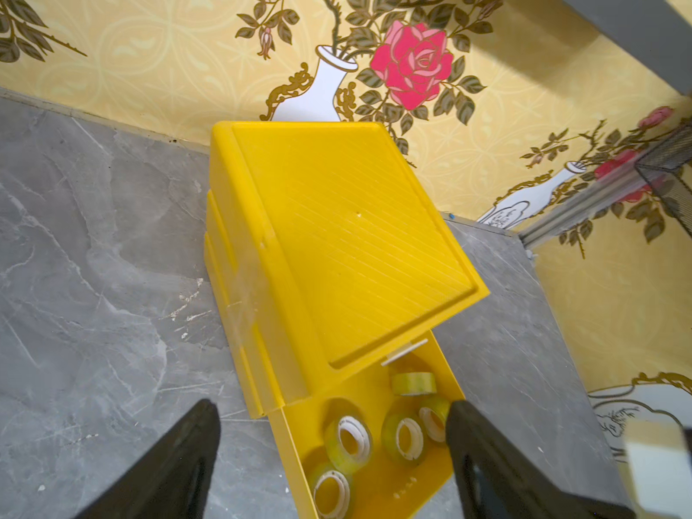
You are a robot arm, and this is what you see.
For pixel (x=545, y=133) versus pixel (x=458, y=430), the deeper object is pixel (x=545, y=133).
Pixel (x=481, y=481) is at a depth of 78 millimeters.
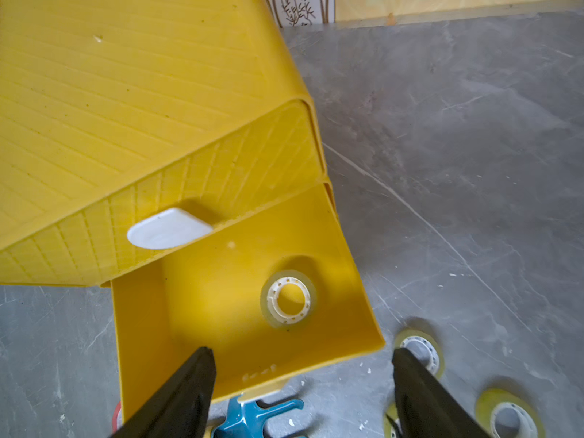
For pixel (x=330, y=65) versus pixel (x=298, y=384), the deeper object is pixel (x=330, y=65).
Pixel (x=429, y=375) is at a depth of 76 millimeters.
